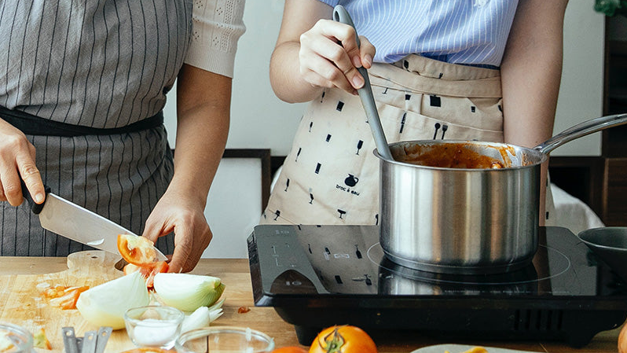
the chef knife z-depth	1349 millimeters.
camera range to the portable induction cooker	1110 millimeters.
the pot of soup z-depth	1127 millimeters.
